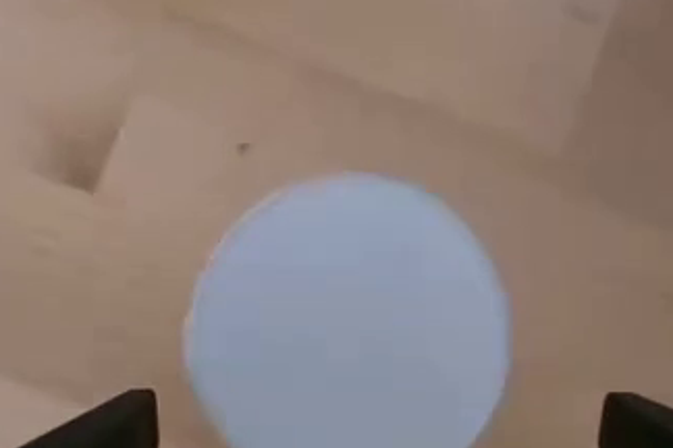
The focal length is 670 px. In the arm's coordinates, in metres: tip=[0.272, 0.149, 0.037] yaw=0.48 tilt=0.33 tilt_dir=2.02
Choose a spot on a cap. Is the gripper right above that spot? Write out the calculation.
Cap: pixel (347, 334)
Where the gripper would land: (389, 416)
Error right in the image ≈ -0.007 m
Error up in the image ≈ 0.015 m
Image right, in the arm's axes = (cos(yaw), sin(yaw)) = (cos(0.48), sin(0.48)) = (0.887, 0.462)
Image up, in the arm's axes = (-sin(yaw), cos(yaw)) = (-0.462, 0.887)
Move = error right * image right + error up * image up = -0.007 * (0.887, 0.462) + 0.015 * (-0.462, 0.887) = (-0.013, 0.010) m
Target = tip + move = (0.272, 0.149) + (-0.013, 0.010) = (0.259, 0.159) m
Length of the move = sqrt((-0.013)^2 + 0.010^2) = 0.016 m
Lined up (within 0.02 m)? 0.016 < 0.02, so yes
